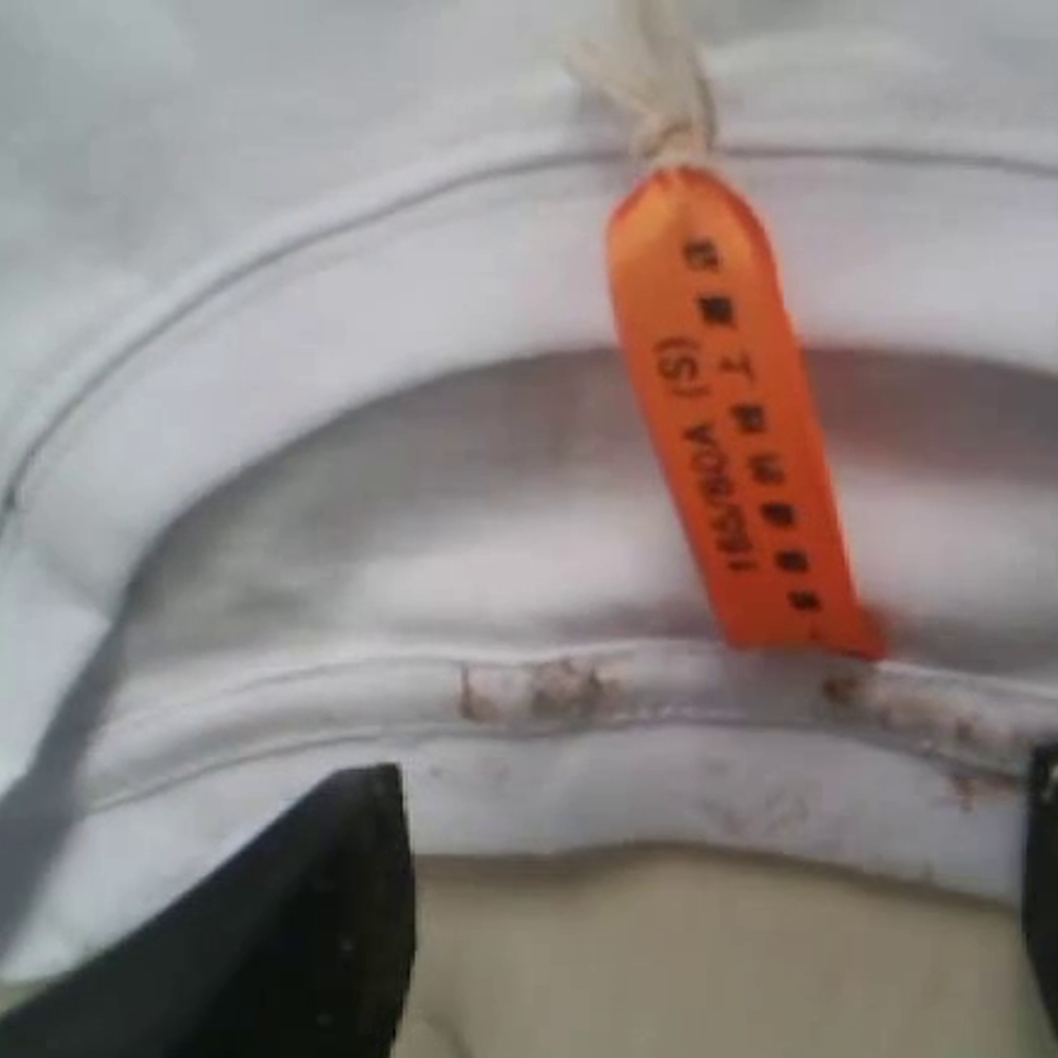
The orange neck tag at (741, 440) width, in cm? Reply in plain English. My estimate is 1.5 cm.
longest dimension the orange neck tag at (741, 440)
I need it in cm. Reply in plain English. Estimated 4.7 cm.
